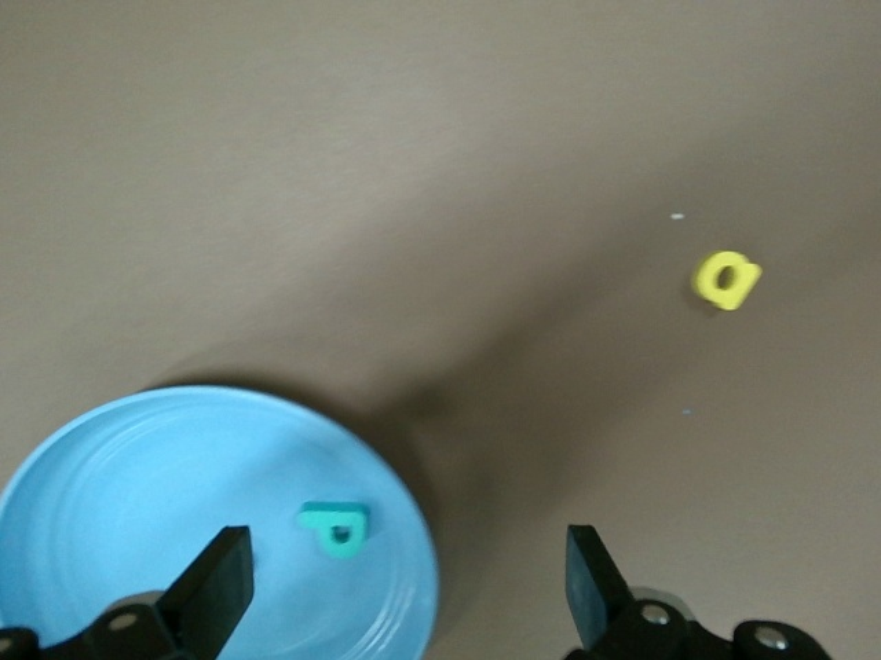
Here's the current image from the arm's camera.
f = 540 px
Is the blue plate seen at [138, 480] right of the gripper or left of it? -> left
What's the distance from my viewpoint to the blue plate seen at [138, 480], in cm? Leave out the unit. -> 24.7
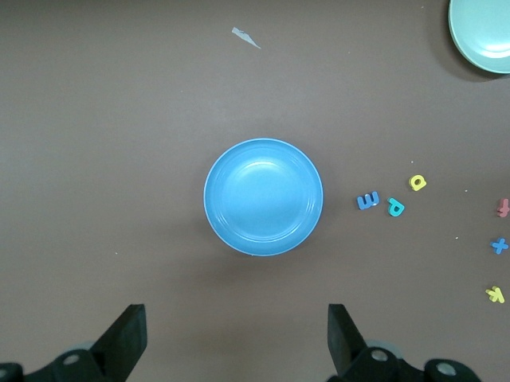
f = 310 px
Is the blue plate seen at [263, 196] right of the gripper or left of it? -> right
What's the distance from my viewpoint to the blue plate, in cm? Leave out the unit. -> 52.9
